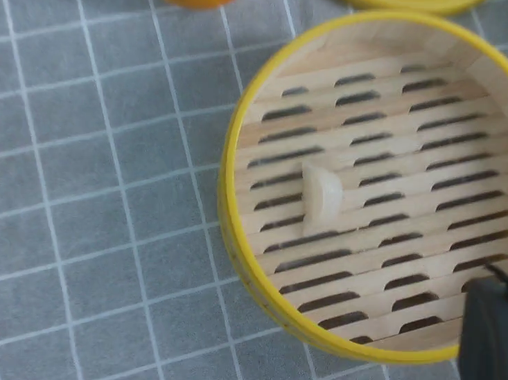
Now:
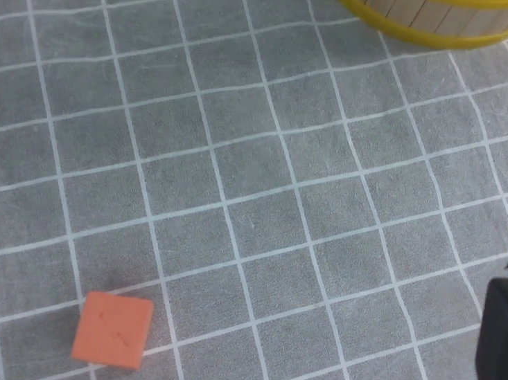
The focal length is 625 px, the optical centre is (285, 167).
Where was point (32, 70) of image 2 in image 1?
out of view
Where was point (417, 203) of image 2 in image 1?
out of view
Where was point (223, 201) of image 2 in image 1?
out of view
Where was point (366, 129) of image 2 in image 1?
out of view
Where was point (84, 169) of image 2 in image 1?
out of view
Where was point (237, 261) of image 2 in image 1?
out of view
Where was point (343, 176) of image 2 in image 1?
out of view
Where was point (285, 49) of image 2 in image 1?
out of view
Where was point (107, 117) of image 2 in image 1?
out of view
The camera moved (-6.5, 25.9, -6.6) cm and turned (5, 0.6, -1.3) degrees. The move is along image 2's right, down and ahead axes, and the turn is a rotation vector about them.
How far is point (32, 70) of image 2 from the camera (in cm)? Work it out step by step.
Same point in image 1: out of view, so can't triangulate
Estimated depth ≈ 41.9 cm
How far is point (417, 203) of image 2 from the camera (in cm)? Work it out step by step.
Same point in image 1: out of view, so can't triangulate
Estimated depth ≈ 43.5 cm
